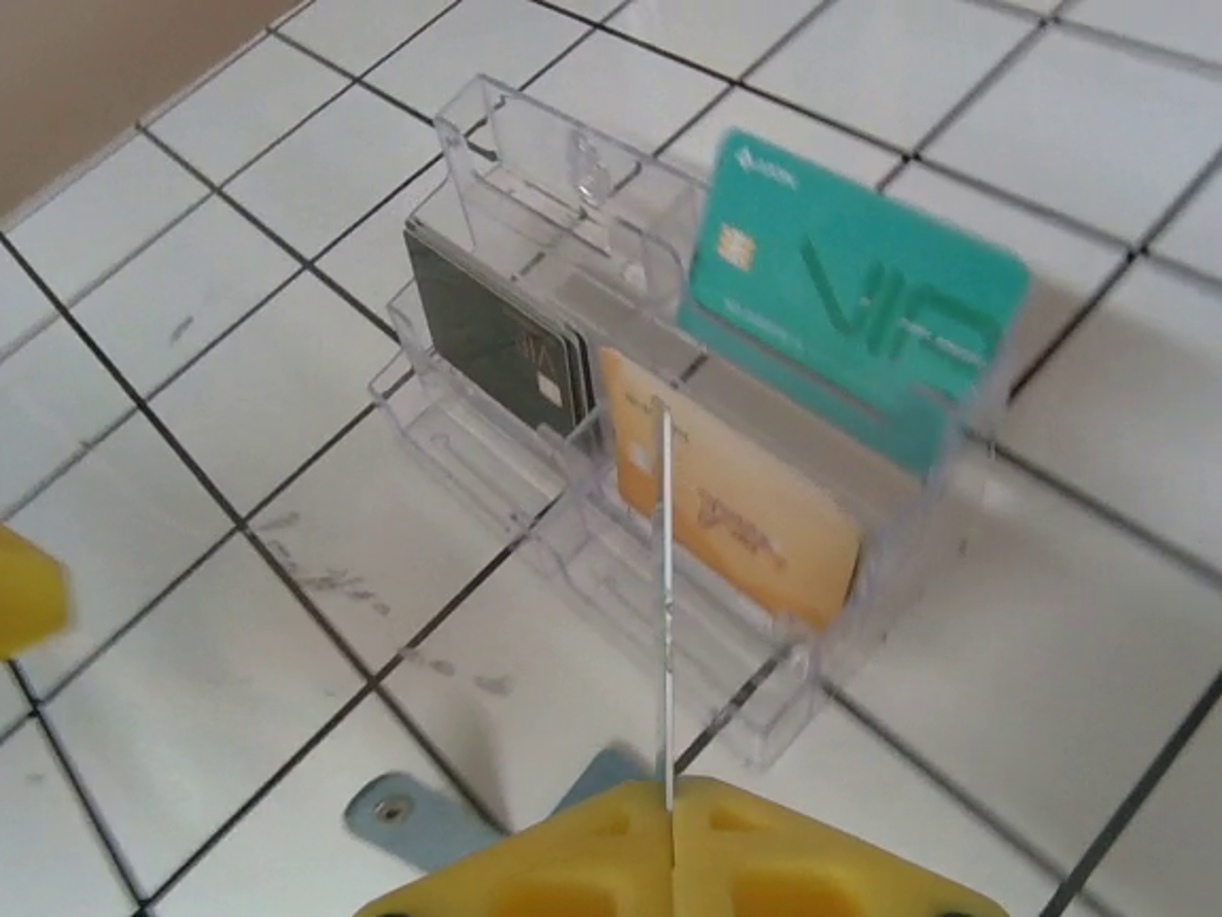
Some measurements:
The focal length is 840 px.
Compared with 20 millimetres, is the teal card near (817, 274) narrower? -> no
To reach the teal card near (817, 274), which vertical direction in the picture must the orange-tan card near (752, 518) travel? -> up
